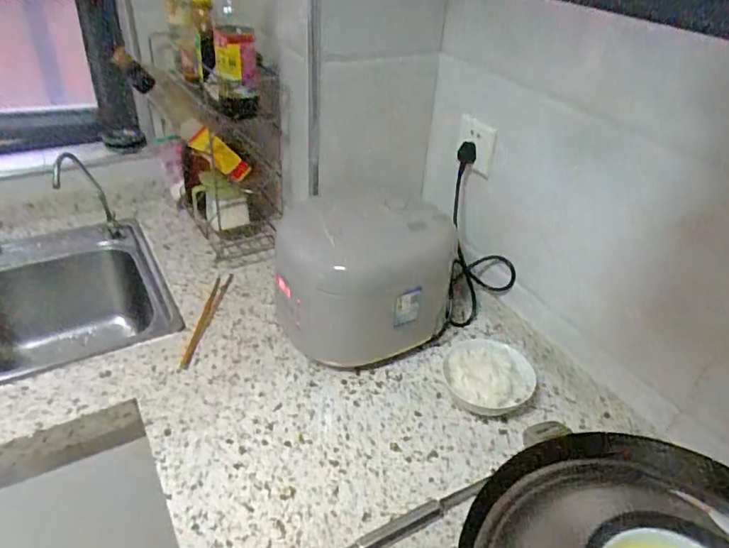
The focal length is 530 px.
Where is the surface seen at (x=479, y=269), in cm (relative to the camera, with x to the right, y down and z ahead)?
(20.0, -0.8, 92.9)

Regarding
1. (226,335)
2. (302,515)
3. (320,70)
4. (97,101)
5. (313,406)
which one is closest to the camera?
(302,515)

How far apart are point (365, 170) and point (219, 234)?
431mm

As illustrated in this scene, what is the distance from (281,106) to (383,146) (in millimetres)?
415

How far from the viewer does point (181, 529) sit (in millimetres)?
607

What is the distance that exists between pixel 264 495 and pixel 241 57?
2.029ft

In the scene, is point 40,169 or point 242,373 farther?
point 40,169

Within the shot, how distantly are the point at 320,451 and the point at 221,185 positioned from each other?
50.9 centimetres

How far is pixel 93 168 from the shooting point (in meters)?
1.05

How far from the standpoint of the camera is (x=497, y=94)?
1001mm

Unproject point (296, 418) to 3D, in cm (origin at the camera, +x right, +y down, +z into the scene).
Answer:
(-9.4, 20.1, 74.3)

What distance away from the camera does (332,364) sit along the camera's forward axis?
32.08 inches

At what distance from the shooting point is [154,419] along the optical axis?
720mm

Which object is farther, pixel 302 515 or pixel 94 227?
pixel 94 227

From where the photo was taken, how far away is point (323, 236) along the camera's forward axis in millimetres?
892

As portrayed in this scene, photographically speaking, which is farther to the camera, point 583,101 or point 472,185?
point 472,185

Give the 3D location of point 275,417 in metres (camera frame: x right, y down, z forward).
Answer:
(-0.124, 0.199, 0.744)

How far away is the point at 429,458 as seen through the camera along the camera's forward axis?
0.71 metres

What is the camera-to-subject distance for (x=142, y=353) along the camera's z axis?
0.82 metres

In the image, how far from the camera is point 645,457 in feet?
1.75

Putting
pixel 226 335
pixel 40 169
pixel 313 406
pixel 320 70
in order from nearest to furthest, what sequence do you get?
pixel 313 406, pixel 226 335, pixel 320 70, pixel 40 169

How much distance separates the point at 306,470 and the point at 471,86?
716 mm

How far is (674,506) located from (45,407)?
75.7 cm
